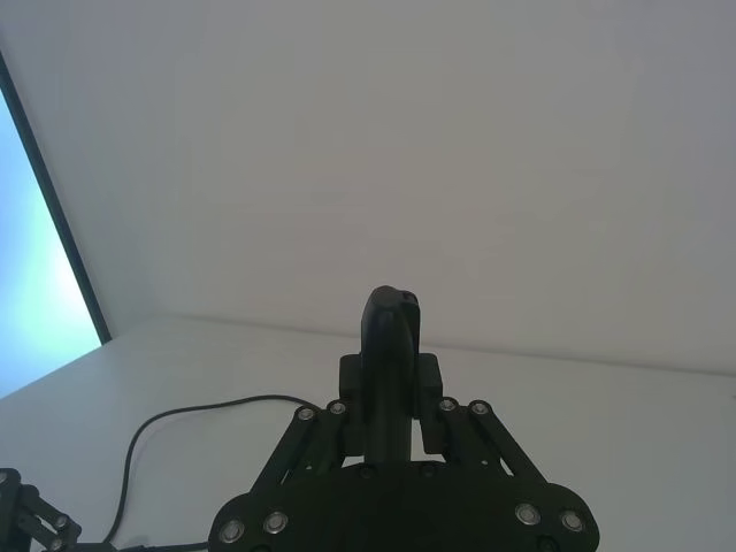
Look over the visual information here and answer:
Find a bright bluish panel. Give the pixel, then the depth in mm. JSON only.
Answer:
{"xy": [35, 254], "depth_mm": 834}

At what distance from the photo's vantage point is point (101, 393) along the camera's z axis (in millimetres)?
593

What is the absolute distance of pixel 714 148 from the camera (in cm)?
41.9

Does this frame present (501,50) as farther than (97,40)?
No

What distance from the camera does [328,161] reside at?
1.875ft

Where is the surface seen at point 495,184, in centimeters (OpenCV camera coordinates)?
(14.0, -10.3, 50.7)

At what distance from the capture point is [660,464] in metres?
0.393

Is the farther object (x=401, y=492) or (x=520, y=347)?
(x=520, y=347)

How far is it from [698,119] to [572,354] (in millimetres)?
293

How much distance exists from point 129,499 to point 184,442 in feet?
0.250

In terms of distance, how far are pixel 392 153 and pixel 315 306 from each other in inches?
10.50

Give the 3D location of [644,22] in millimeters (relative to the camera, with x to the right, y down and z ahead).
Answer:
(245, -226, 399)

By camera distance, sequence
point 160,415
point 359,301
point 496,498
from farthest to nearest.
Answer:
point 359,301, point 160,415, point 496,498

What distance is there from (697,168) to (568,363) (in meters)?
0.250

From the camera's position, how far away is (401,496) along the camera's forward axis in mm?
102

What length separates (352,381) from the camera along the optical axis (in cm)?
15.6

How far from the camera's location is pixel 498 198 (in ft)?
1.679

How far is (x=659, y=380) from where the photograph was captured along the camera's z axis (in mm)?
492
